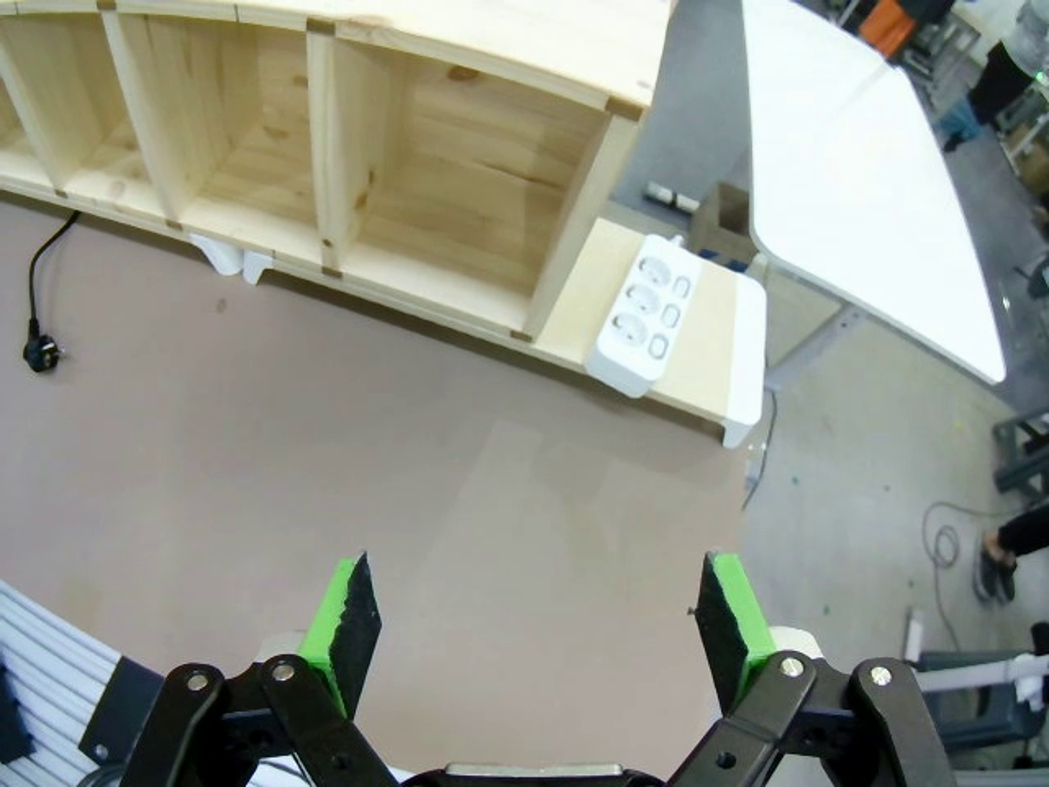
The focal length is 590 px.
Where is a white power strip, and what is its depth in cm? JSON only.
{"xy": [628, 356], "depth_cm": 53.1}
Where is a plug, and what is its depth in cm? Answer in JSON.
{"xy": [41, 353], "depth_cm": 46.6}
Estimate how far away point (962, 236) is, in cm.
101.4
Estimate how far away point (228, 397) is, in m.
0.526
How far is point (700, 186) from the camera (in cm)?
222.2
